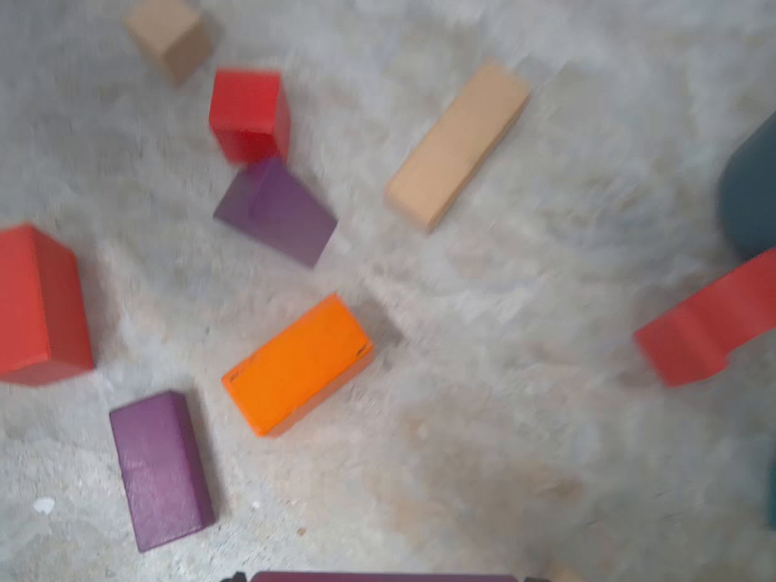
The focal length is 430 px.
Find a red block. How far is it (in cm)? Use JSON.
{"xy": [28, 308], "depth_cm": 17.8}
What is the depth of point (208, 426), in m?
0.199
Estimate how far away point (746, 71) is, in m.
0.238
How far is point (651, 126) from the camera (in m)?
0.230
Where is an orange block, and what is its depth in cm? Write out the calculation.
Position in the image: (306, 363)
Opposite edges: (242, 412), (359, 323)
Apparent size = sqrt((359 - 242)^2 + (412 - 323)^2) = 147 px
True size: about 5.8 cm
Distance from the camera = focal length * true size / apparent size = 430 * 5.8 / 147 = 17.0 cm
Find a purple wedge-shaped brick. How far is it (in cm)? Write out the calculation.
Position in the image: (268, 205)
Opposite edges: (263, 242), (297, 179)
Apparent size = sqrt((297 - 263)^2 + (242 - 179)^2) = 72 px
True size: about 3.2 cm
Distance from the camera = focal length * true size / apparent size = 430 * 3.2 / 72 = 19.1 cm
